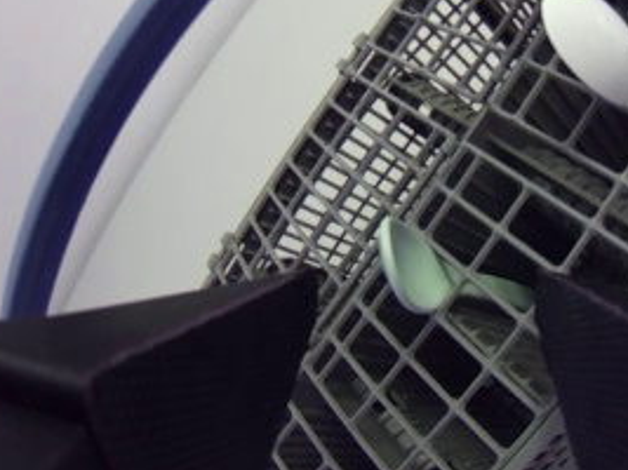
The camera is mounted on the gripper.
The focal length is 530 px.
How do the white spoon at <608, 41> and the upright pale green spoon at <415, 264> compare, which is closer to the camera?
The white spoon.
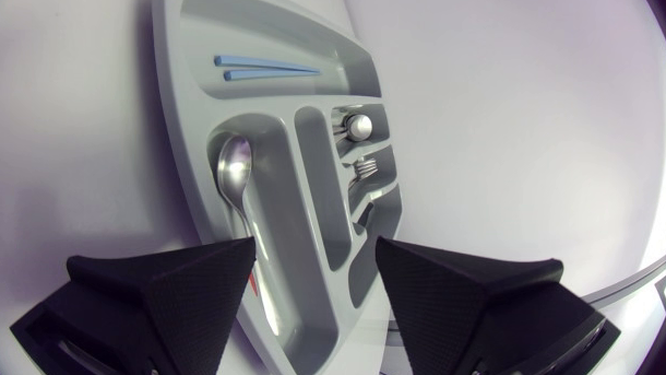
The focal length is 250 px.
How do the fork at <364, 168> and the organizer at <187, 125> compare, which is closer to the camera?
The organizer.
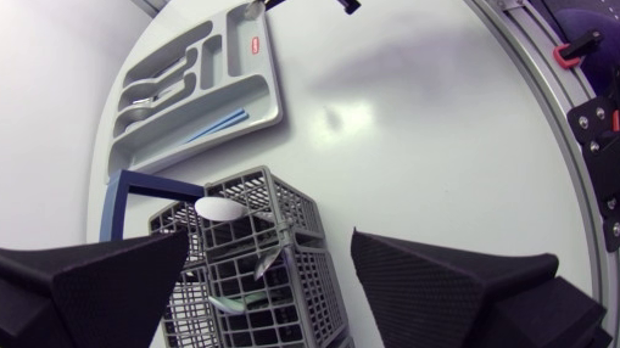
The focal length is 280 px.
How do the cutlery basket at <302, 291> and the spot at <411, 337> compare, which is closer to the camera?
The spot at <411, 337>.
